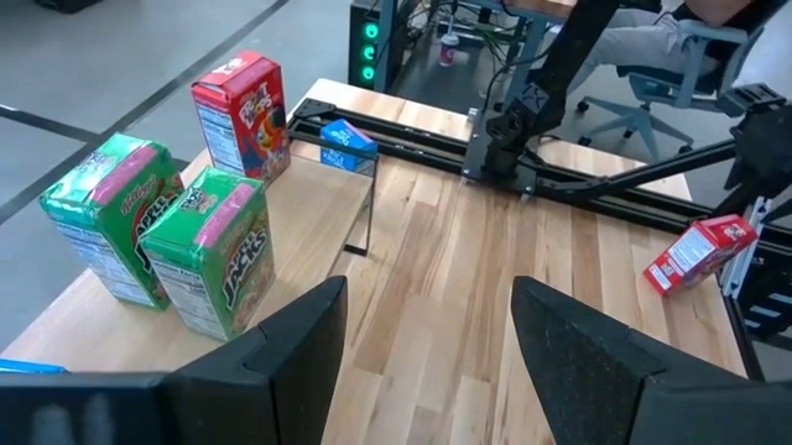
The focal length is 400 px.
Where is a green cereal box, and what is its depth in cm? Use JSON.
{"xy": [207, 242], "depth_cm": 23.4}
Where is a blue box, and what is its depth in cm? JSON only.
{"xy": [339, 131], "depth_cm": 54.5}
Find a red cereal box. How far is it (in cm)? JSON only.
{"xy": [713, 240], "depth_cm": 50.3}
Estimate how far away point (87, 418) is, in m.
0.036
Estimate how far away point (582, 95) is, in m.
2.571
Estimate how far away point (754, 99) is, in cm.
41.8
